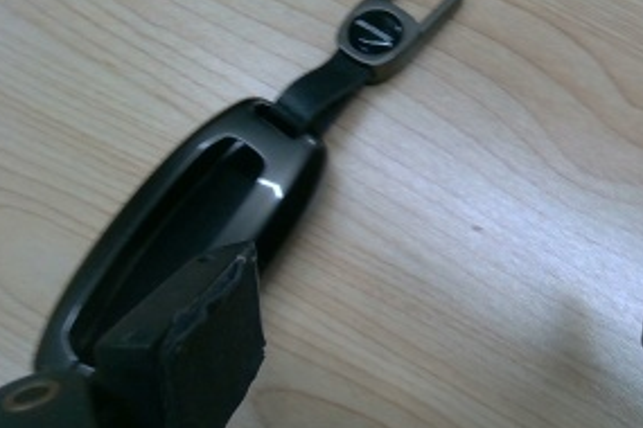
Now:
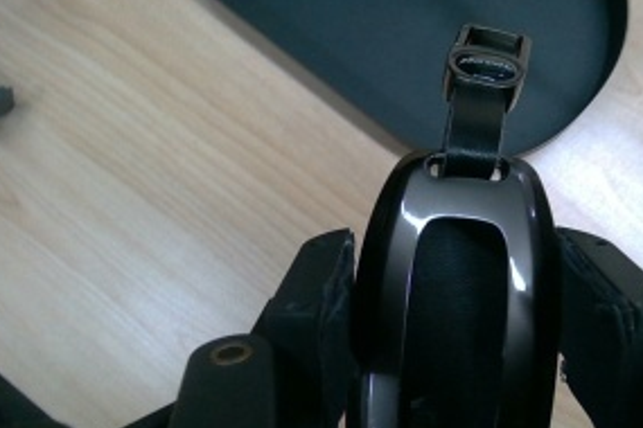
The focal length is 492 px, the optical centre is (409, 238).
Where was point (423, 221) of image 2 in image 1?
moved
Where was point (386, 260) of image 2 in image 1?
moved
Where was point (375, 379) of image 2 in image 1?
moved
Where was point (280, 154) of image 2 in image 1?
out of view
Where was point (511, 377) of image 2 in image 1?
moved
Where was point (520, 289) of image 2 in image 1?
moved
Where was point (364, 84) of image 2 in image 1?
out of view
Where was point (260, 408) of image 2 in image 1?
on the gripper
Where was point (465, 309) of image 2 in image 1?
moved
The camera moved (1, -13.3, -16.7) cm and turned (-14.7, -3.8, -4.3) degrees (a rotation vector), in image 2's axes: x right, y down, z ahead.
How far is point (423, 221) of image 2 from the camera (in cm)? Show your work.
Match in image 1: it moved, so can't triangulate
Depth by eye ~ 9.1 cm
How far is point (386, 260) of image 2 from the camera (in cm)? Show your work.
Match in image 1: it moved, so can't triangulate
Depth by eye ~ 9.1 cm
